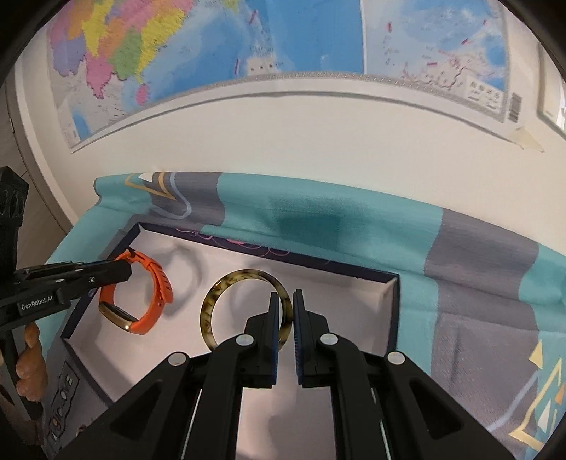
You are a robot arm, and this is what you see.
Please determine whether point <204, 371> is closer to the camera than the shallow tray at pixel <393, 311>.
yes
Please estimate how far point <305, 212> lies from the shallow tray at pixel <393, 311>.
13.3 cm
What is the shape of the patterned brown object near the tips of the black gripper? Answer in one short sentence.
It is a round ring with an open middle.
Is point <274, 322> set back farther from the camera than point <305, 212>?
no
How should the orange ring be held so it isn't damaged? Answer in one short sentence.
Grip it lightly by its rim without squeezing it hard.
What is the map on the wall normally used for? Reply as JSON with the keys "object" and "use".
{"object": "map", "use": "finding and learning about places"}
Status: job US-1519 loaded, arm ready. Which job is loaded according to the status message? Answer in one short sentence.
The loaded job is US-1519.
